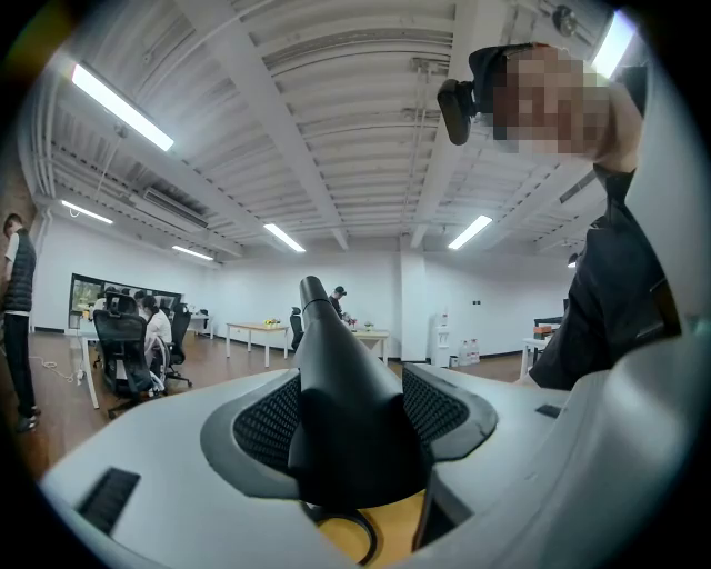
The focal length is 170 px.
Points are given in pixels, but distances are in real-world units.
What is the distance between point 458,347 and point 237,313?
5410mm

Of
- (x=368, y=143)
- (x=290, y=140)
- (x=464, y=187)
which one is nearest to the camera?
(x=290, y=140)

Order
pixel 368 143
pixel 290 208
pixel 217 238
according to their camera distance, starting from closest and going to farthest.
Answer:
pixel 368 143
pixel 290 208
pixel 217 238

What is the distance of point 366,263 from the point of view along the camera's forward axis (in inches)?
148.04

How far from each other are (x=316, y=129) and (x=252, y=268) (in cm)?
373.6

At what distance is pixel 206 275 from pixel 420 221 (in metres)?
5.916

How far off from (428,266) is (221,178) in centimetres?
407.7

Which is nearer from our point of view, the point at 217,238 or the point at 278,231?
the point at 278,231

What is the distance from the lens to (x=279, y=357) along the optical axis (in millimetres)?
3245

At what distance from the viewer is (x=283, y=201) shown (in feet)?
8.436

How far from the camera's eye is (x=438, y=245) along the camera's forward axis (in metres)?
3.533

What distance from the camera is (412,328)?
10.867 feet

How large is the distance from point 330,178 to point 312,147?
54.4 cm

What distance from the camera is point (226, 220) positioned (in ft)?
9.485

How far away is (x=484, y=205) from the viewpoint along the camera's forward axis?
7.467 ft

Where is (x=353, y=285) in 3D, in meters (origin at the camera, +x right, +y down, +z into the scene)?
(-0.001, 0.108, 3.719)

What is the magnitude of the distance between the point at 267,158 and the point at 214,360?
3.438m

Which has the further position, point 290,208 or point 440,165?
point 290,208

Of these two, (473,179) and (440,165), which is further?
(473,179)

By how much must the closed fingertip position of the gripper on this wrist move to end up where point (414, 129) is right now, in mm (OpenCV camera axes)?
(621, -1610, 1218)

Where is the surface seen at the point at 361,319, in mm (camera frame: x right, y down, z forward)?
(168, 854, 3582)

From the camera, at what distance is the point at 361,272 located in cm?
374.3

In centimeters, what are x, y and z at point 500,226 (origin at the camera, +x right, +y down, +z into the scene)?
(286.7, -105.9, 258.9)

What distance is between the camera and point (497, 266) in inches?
128.18

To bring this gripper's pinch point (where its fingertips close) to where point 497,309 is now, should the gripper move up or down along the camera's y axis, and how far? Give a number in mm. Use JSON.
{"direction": "down", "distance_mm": 617}

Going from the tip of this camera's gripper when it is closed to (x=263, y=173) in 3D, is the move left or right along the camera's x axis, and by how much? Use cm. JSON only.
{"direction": "left", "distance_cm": 124.6}

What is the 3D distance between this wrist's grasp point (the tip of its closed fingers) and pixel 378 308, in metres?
3.557
